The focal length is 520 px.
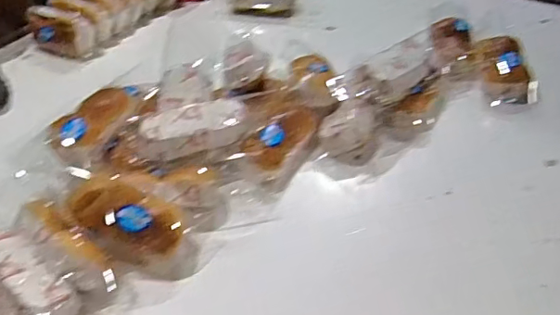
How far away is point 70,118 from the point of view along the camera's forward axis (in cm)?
68.9

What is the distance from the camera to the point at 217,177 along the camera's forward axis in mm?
676

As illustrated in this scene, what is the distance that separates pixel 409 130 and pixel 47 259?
509 mm

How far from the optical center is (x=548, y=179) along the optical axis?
0.709m

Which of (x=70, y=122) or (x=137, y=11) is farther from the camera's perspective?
(x=137, y=11)

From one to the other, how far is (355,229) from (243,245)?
14.2 cm

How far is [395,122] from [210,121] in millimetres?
275

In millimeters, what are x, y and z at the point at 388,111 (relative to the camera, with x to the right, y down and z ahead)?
(160, -68, 773)

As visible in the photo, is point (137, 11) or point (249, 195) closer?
point (249, 195)

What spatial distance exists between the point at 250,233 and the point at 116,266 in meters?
0.163

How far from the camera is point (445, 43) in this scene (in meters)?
0.890

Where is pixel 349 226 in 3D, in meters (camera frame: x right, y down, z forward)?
(0.087, 0.087, 0.653)

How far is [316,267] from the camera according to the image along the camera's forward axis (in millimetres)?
636

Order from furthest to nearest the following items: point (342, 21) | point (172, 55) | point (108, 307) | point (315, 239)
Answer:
point (342, 21)
point (172, 55)
point (315, 239)
point (108, 307)

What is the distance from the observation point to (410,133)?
30.11 inches

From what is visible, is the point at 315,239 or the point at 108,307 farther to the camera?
the point at 315,239

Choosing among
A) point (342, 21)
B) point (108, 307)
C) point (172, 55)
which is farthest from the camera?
point (342, 21)

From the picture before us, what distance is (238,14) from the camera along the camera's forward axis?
1084mm

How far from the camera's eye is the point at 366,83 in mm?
732

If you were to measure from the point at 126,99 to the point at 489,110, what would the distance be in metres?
0.556

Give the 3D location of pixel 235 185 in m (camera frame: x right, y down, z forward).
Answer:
(-0.059, 0.037, 0.682)

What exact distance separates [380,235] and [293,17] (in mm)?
559

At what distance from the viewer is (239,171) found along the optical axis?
2.235ft
